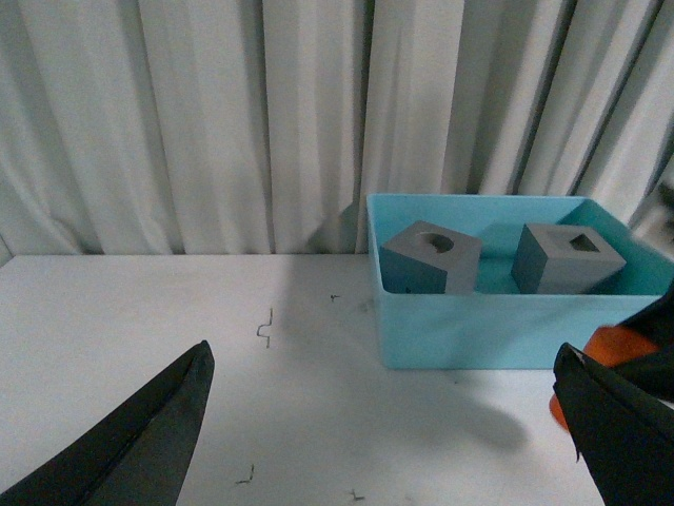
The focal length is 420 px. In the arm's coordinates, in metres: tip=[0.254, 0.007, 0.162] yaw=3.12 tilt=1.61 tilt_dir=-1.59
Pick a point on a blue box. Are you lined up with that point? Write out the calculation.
Blue box: pixel (495, 328)
Spot straight below the gripper: below the image
Gap right in the image ≈ 0.152 m
Gap up in the image ≈ 0.246 m
Image right, in the arm's axes = (cos(yaw), sin(yaw)) = (cos(3.12), sin(3.12)) = (-1.000, 0.022)
Image up, in the arm's axes = (-sin(yaw), cos(yaw)) = (-0.022, -1.000)
Move = gap right × image right + gap up × image up = 0.152 × (-1.000, 0.022) + 0.246 × (-0.022, -1.000) = (-0.157, -0.243) m
Target = tip + move = (0.254, 0.007) + (-0.157, -0.243) = (0.097, -0.236) m
Distance to move = √((-0.157)² + (-0.243)²) = 0.289 m
Lined up (within 0.02 m)? 0.289 ≥ 0.02, so no
